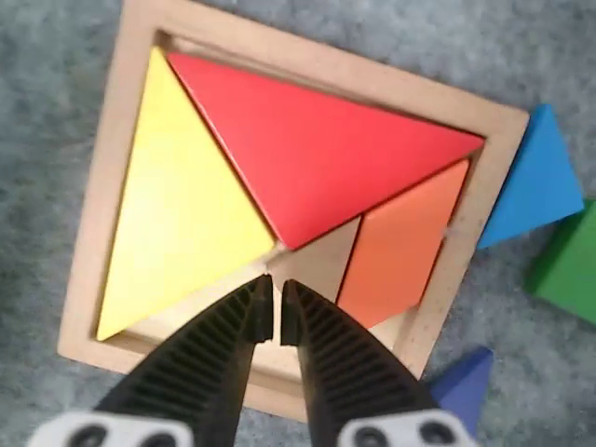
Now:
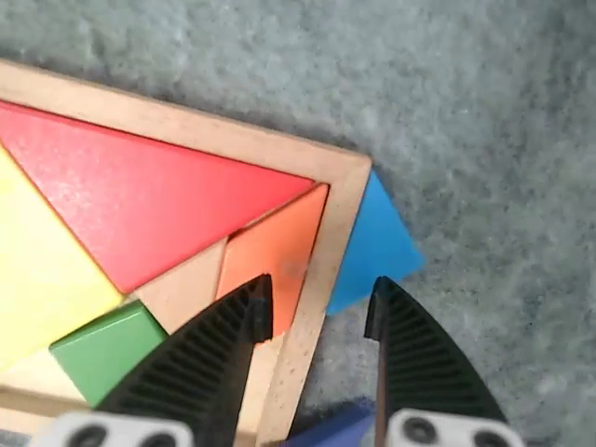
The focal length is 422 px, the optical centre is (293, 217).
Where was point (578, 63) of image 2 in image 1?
out of view
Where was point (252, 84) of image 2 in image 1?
[430, 26]
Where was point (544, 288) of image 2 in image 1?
out of view
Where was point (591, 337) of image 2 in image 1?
out of view
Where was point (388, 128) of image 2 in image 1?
[558, 70]
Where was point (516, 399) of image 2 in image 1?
out of view
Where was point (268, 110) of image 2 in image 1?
[443, 51]
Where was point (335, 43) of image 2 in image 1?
out of view
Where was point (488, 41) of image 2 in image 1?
out of view
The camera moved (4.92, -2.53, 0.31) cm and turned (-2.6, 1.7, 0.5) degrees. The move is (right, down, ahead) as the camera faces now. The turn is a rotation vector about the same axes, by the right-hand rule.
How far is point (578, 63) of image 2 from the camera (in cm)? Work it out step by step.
In image 1: out of view, so can't triangulate
Depth by eye ≈ 12.4 cm
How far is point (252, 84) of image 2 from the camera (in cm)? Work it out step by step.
In image 1: (430, 26)
Lens distortion: small
Without the rotation = (430, 26) rotated by (2.6, -1.7, -0.5) degrees = (417, 3)
Parallax in x = 417 - 252 = 165 px
Pixels from centre = 417 - 293 = 124 px
Depth = (focal length · move right - pixels from centre · move ahead) / parallax = (422 · 4.92 - 124 · 0.31) / 165 = (2076.24 - 38.44) / 165 = 2037.8 / 165 = 12.4 cm
